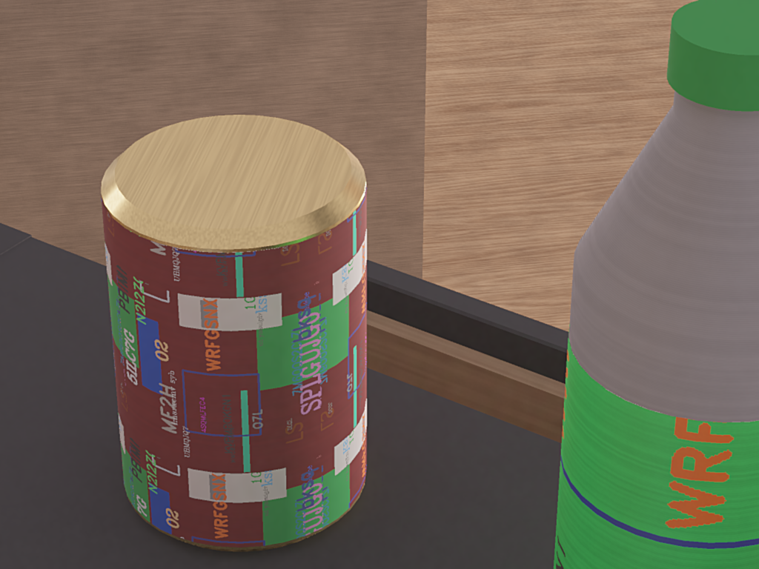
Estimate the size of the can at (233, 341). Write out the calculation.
Actual span ~ 12.7 cm
Opposite edges: (233, 115), (233, 550)
Span in the image = 550 - 115 = 435 px
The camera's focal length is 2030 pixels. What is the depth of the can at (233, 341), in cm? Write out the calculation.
Distance = focal length * actual span / span in the image = 2030 * 12.7 / 435 = 59.3 cm
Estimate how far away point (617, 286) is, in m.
0.447
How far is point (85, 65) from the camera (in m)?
2.133
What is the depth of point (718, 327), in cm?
43.7
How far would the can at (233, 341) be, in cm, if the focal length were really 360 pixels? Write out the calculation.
Distance = focal length * actual span / span in the image = 360 * 12.7 / 435 = 10.5 cm
